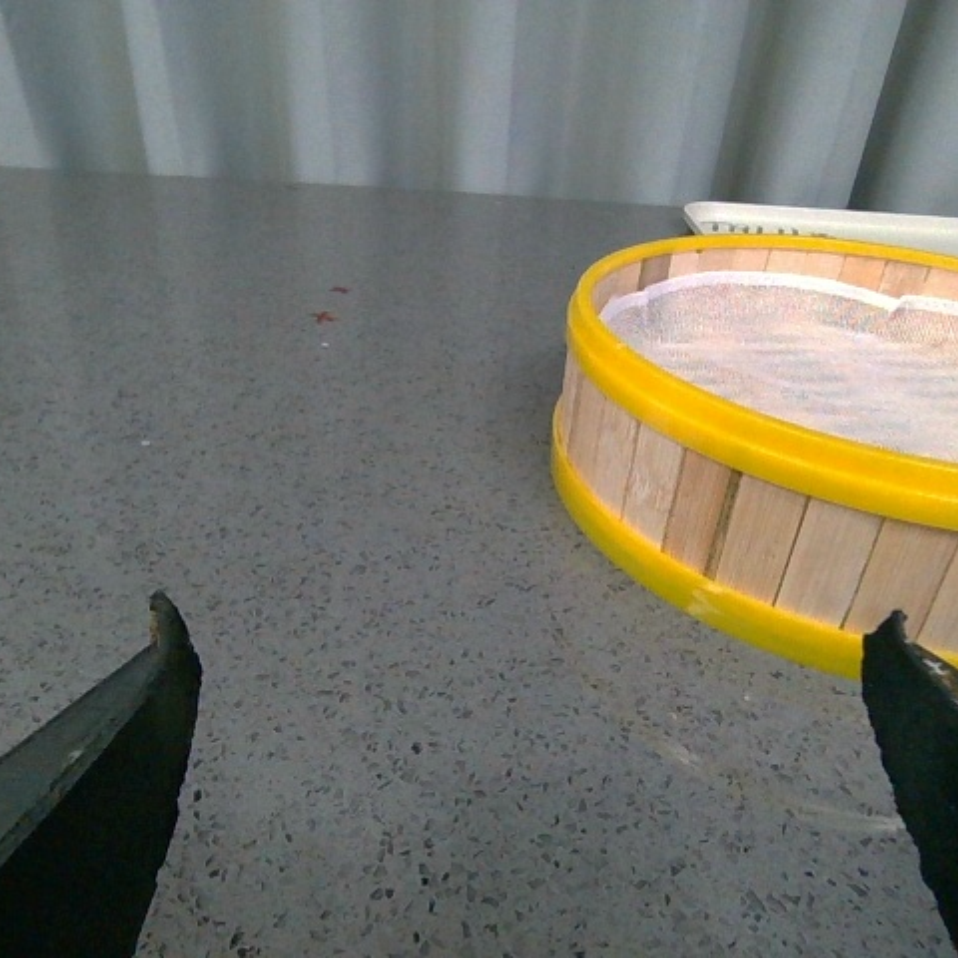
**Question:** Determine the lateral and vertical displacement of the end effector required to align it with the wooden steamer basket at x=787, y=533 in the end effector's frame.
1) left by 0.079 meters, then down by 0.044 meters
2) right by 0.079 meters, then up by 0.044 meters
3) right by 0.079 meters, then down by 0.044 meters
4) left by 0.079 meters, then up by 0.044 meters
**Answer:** 3

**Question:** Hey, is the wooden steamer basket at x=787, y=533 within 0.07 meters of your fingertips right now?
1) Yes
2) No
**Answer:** 2

